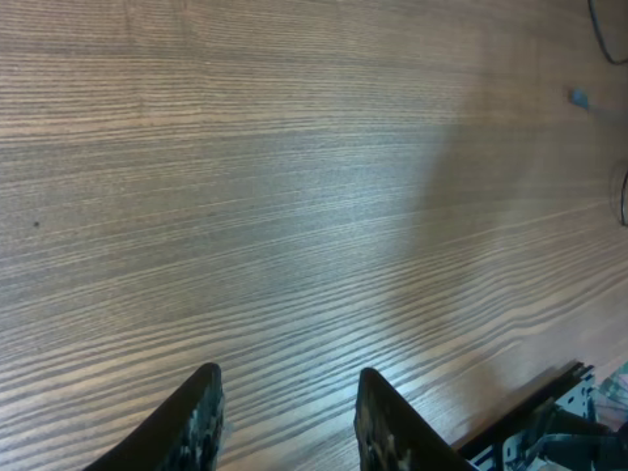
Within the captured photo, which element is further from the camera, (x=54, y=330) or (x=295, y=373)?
(x=295, y=373)

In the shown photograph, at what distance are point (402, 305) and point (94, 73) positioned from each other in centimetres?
31.2

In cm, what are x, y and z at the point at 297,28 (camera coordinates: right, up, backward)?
(-1.3, 15.9, -32.5)

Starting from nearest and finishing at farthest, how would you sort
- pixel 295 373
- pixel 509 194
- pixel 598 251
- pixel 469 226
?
pixel 295 373 → pixel 469 226 → pixel 509 194 → pixel 598 251

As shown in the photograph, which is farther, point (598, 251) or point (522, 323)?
point (598, 251)

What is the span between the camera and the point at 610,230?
66.2 centimetres

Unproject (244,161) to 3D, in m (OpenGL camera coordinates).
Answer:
(-0.051, 0.053, -0.304)

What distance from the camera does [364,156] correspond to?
36.9cm

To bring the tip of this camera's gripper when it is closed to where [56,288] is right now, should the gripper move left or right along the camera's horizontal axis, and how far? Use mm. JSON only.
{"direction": "left", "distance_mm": 144}

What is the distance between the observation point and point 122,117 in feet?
0.836

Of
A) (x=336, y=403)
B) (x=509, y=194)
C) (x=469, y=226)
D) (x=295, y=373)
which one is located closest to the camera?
(x=295, y=373)

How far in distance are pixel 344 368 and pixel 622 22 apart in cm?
67.4

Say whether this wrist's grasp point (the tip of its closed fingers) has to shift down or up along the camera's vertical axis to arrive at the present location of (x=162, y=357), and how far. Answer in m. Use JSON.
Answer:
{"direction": "down", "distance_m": 0.047}

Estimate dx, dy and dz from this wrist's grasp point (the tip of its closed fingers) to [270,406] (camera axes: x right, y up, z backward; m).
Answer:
(-0.029, -0.098, -0.231)

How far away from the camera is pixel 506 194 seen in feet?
1.632

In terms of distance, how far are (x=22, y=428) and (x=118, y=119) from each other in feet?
0.614

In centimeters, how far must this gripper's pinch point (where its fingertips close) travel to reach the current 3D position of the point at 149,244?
20.1

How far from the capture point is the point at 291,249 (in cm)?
33.0

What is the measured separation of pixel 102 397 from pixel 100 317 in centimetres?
5.0

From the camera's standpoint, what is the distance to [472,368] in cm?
47.7

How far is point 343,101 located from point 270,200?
0.109 m

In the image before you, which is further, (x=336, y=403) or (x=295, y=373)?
(x=336, y=403)

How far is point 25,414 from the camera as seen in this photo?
0.231m

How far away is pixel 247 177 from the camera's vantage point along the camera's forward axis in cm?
30.6

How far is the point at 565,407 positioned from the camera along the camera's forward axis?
1.783 feet

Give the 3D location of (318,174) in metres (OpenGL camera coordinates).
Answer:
(0.003, 0.049, -0.342)

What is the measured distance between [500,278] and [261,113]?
0.345 m
